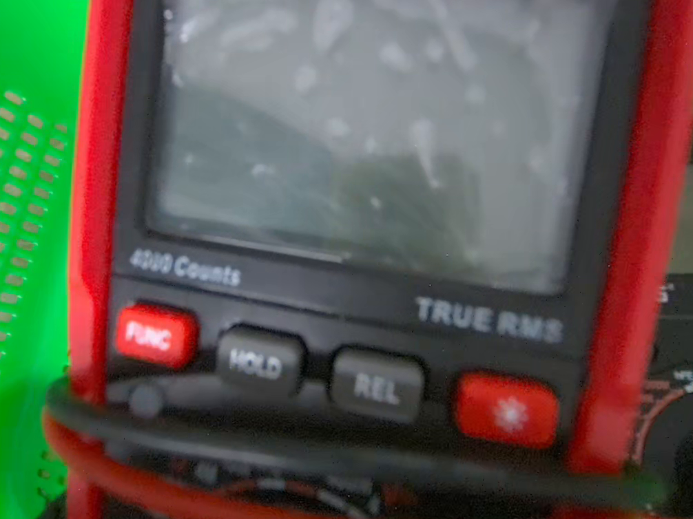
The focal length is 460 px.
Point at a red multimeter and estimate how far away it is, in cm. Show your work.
Pixel: (399, 26)
Edges: (74, 207), (663, 271)
Size in pixels = √((663 − 74)² + (271 − 207)²) = 592 px
Actual size ≈ 7.7 cm
Distance = focal length × actual size / size in pixels = 460 × 7.7 / 592 = 6.0 cm
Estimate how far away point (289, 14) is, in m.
0.062
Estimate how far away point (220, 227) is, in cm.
6.5
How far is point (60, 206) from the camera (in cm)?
20.9
